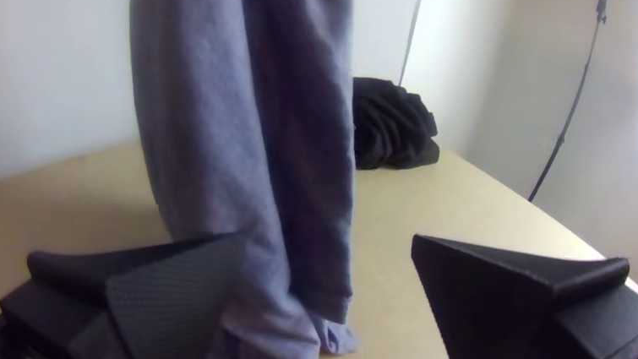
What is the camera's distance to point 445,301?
82 millimetres

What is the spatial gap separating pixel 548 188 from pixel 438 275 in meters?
1.711

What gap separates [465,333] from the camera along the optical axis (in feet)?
0.227

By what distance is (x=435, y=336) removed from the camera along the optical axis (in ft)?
0.704

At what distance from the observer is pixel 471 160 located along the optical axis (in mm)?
1630

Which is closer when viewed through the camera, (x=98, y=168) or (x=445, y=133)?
(x=98, y=168)

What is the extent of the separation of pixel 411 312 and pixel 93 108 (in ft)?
1.940

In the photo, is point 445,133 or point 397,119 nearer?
point 397,119

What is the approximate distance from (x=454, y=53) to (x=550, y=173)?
89.7 cm

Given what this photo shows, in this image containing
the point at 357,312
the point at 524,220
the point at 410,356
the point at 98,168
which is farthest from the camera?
the point at 524,220

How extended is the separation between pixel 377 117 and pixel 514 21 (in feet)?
4.796

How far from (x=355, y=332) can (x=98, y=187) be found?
1.135ft

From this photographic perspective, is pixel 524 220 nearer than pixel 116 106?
Yes

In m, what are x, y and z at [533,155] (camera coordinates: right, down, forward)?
(1.177, -0.118, 1.283)

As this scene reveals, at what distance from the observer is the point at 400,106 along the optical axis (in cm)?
44.9

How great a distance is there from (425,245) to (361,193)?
27.9cm

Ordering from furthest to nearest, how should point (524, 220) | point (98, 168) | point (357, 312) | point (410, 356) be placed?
point (524, 220)
point (98, 168)
point (357, 312)
point (410, 356)

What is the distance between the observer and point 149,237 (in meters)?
0.258

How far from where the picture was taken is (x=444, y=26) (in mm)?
907

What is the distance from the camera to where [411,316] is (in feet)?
0.762

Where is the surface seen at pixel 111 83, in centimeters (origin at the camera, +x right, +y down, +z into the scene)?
(-38.3, -17.2, 41.6)

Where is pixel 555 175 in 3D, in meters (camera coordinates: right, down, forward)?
(1.296, -0.008, 1.212)

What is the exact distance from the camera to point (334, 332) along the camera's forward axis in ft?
0.651
